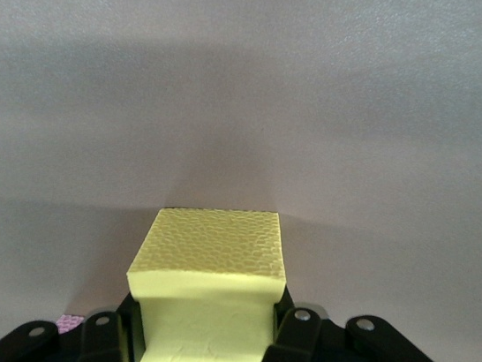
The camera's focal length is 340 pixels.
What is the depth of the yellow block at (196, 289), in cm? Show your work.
Physical size: about 5.5 cm
Endpoints: (131, 289), (282, 289)
Apparent size = 282 - 131 = 151 px
Distance = focal length * physical size / apparent size = 340 * 5.5 / 151 = 12.4 cm
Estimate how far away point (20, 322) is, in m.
0.208
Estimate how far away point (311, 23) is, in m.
0.147
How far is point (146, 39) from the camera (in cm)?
15.4
